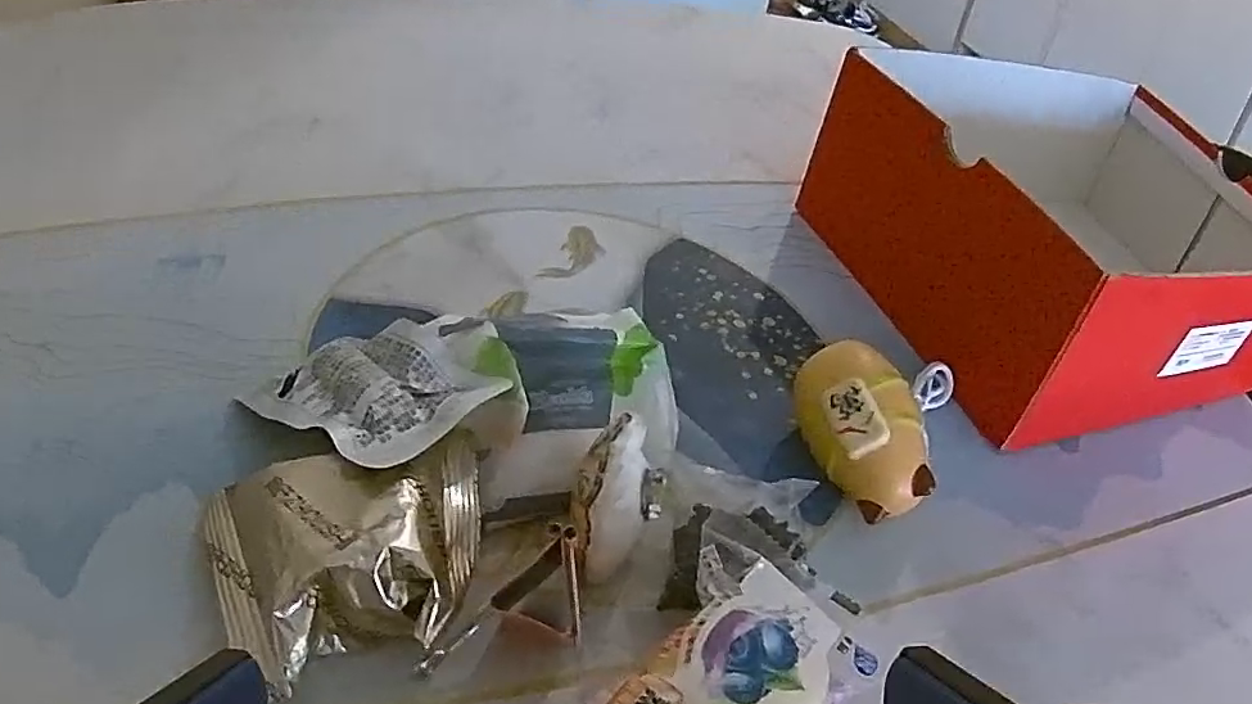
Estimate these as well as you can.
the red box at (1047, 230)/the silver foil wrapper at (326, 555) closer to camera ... silver foil wrapper
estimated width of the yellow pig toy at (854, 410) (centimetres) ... 4.7
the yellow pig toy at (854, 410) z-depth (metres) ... 0.366
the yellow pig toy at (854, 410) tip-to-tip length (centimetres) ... 7.4
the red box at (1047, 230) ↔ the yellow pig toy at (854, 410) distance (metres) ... 0.126
